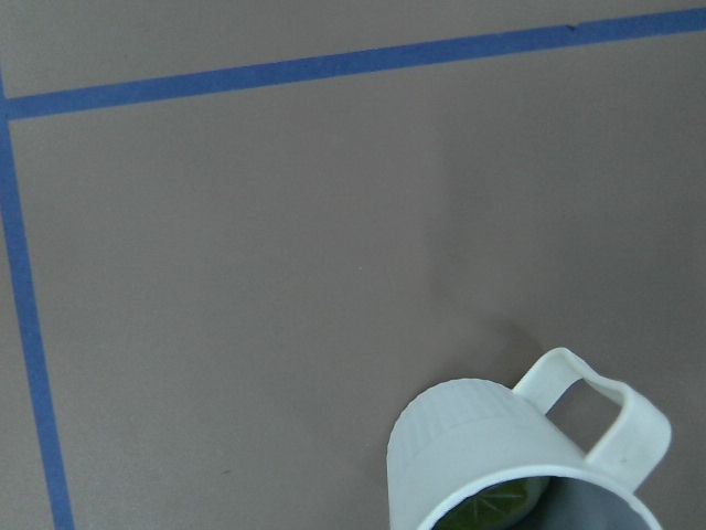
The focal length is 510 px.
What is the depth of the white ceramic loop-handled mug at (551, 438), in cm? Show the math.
Actual size ≈ 10.7 cm
Opposite edges: (391, 438), (670, 438)
Size in pixels = 670 - 391 = 279 px
Depth = focal length × actual size / size in pixels = 510 × 10.7 / 279 = 19.6 cm
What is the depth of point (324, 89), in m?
0.231
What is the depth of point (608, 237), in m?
0.234
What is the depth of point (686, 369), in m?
0.238
